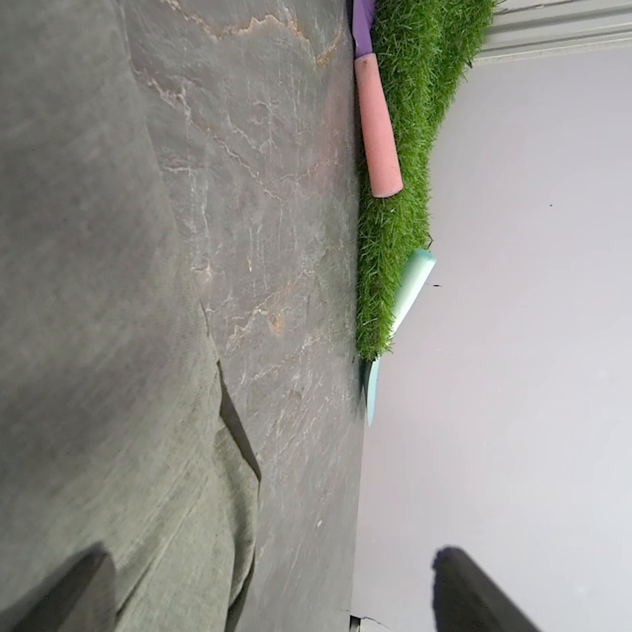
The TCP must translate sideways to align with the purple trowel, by 9.2 cm to the right.
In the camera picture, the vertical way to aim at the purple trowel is up.
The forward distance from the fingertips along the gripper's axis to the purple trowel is 32.7 cm.
